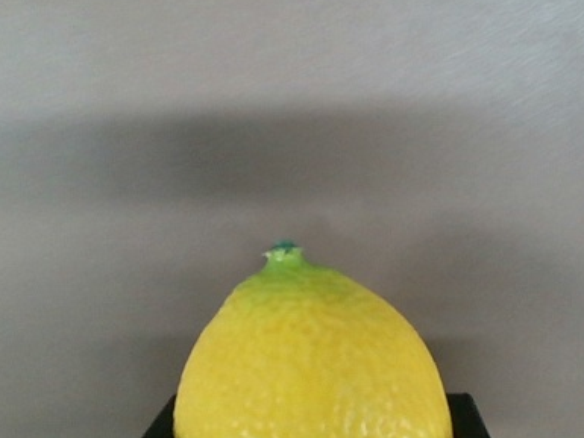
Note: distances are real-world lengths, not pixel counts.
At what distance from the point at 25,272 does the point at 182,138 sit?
71mm

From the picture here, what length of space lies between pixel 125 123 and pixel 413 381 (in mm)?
115

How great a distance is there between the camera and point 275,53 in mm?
171

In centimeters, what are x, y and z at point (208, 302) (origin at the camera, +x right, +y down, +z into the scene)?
(-2.6, 2.7, 19.4)

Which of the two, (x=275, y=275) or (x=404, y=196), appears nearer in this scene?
(x=275, y=275)

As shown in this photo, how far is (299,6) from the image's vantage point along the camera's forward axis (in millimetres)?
166

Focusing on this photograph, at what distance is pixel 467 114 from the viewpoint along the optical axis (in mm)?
164

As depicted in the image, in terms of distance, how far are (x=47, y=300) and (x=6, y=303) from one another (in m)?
0.014

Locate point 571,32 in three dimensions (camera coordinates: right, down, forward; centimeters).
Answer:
(7.8, -5.2, 15.4)

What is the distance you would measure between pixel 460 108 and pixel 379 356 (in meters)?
0.077

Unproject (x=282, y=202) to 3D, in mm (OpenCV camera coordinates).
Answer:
(-2, -5, 181)

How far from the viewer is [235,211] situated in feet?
0.605

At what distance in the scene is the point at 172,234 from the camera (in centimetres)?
19.0

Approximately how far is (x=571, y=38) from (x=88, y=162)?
0.486ft

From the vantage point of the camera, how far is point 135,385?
20.5cm

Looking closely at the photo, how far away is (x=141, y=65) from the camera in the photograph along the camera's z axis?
0.588ft

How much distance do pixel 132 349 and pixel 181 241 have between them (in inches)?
1.64

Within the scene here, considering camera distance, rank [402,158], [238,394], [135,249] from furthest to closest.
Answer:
1. [135,249]
2. [402,158]
3. [238,394]

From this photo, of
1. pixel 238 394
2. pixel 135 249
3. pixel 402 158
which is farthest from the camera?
pixel 135 249

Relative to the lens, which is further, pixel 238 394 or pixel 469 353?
pixel 469 353

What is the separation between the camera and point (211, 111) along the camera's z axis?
17.8 centimetres

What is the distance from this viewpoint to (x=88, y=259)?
7.78 inches

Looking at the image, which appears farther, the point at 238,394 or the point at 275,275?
the point at 275,275
